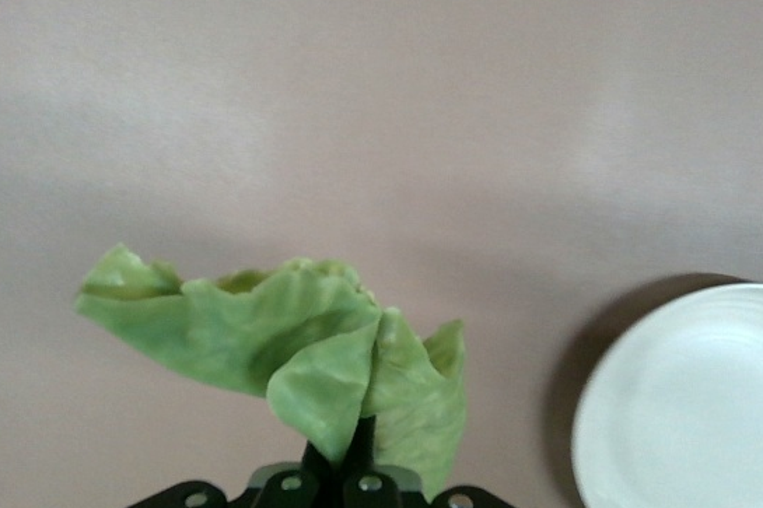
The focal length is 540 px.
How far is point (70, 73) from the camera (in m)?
0.32
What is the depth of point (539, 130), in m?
0.33
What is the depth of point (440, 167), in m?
0.33
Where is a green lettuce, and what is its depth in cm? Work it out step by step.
Pixel: (294, 335)
Edge pixels: (112, 249), (462, 426)
Apparent size = √((462 - 112)² + (426 - 249)²) = 392 px
Actual size ≈ 10.4 cm
Depth = focal length · actual size / apparent size = 540 · 10.4 / 392 = 14.3 cm
